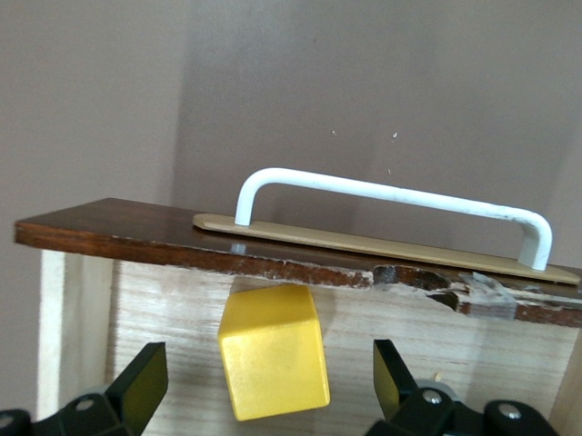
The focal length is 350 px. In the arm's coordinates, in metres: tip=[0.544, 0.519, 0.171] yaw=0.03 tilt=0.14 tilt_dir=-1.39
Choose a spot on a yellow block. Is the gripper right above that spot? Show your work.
Yellow block: at (269, 331)
Where the gripper would land: (270, 345)
Offset right in the image ≈ -0.001 m
Offset up in the image ≈ 0.007 m
Image right, in the arm's axes = (cos(yaw), sin(yaw)) = (cos(0.03), sin(0.03)) = (1.000, 0.030)
Image up, in the arm's axes = (-sin(yaw), cos(yaw)) = (-0.030, 1.000)
Move = offset right · image right + offset up · image up = -0.001 · (1.000, 0.030) + 0.007 · (-0.030, 1.000) = (-0.001, 0.007) m
Goal = tip + move = (0.544, 0.519) + (-0.001, 0.007) = (0.543, 0.526) m
Length of the move = √((-0.001)² + 0.007²) = 0.007 m
Lined up (within 0.02 m)? 0.007 < 0.02, so yes
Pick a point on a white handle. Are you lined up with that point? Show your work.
White handle: at (536, 247)
Where the gripper would land: (270, 345)
Offset right in the image ≈ 0.140 m
Offset up in the image ≈ 0.037 m
Image right, in the arm's axes = (cos(yaw), sin(yaw)) = (cos(0.03), sin(0.03)) = (1.000, 0.030)
Image up, in the arm's axes = (-sin(yaw), cos(yaw)) = (-0.030, 1.000)
Move = offset right · image right + offset up · image up = 0.140 · (1.000, 0.030) + 0.037 · (-0.030, 1.000) = (0.139, 0.041) m
Goal = tip + move = (0.544, 0.519) + (0.139, 0.041) = (0.683, 0.560) m
Length of the move = √(0.139² + 0.041²) = 0.145 m
Lined up (within 0.02 m)? 0.145 ≥ 0.02, so no
